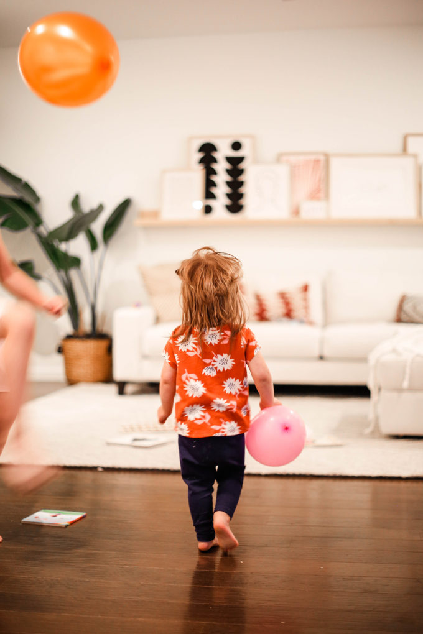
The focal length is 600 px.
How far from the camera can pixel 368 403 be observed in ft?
12.2

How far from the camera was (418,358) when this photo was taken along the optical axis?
270cm

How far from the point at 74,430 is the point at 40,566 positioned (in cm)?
147

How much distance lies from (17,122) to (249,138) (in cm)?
192

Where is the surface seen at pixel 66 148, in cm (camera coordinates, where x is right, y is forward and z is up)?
(-118, 488, 137)

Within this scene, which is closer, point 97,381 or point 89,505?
point 89,505

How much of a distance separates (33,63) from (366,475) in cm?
176

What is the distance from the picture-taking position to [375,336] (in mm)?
3650

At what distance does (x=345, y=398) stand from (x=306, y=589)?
8.67 feet

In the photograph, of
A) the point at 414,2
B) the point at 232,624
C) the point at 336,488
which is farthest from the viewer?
the point at 414,2

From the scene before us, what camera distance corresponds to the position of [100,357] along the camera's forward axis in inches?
175

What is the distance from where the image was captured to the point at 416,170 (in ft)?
14.7

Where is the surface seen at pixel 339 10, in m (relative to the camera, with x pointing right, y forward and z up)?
(0.90, 4.25, 2.17)

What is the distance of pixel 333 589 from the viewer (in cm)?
133

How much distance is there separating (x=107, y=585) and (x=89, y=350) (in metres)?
3.13

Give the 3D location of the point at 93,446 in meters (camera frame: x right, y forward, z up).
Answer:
(-0.51, 2.59, -0.56)

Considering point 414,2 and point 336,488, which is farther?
point 414,2

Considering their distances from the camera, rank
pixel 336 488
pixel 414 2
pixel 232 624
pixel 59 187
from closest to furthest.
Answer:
pixel 232 624 → pixel 336 488 → pixel 414 2 → pixel 59 187

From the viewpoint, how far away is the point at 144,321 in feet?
13.0

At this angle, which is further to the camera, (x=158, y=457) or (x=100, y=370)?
(x=100, y=370)

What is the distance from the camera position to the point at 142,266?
174 inches

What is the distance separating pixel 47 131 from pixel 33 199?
0.67 metres

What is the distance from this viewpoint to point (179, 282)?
14.2ft
